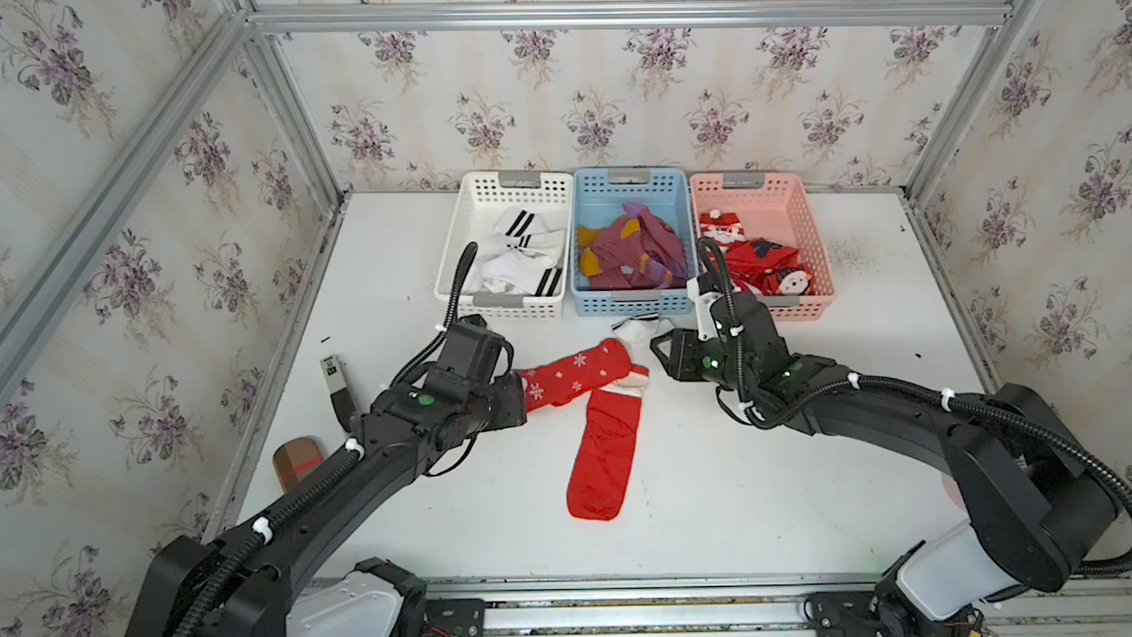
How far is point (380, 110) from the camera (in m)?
1.109
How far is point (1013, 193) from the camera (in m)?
1.006
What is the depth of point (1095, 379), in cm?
85.0
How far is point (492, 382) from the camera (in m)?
0.769
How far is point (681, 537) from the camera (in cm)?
81.3
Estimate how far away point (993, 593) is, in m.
0.542
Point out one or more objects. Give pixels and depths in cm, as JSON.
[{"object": "purple yellow sock front", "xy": [595, 260], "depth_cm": 107.7}, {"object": "purple striped sock", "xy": [639, 251], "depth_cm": 102.8}, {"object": "blue plastic basket", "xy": [631, 226], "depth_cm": 105.1}, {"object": "red beige cuff sock", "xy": [634, 383], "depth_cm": 95.3}, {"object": "aluminium rail front", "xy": [536, 630], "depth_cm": 74.9}, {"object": "plain red sock", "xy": [603, 468], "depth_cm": 86.7}]
